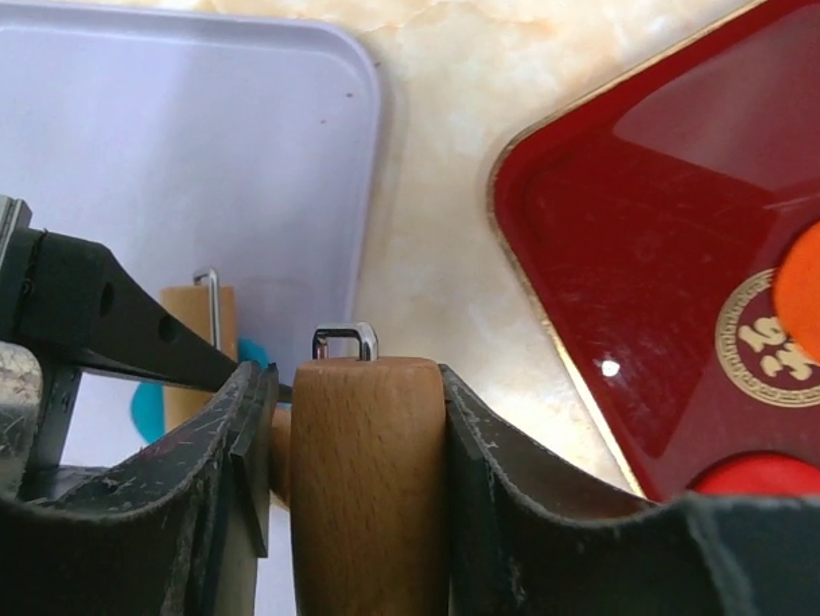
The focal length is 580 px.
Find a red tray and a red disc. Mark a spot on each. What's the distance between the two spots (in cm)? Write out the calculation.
Red tray: at (769, 130), depth ≈ 22.4 cm
Red disc: at (762, 473), depth ≈ 22.4 cm
Difference across the image ≈ 13.4 cm
Depth difference = 22.4 - 22.4 = 0.0 cm
Straight-line distance = √(difference across the image² + depth difference²) = √(13.4² + 0.0²) = 13.4 cm
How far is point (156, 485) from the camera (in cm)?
7.5
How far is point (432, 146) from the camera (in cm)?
24.9
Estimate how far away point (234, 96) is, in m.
0.26
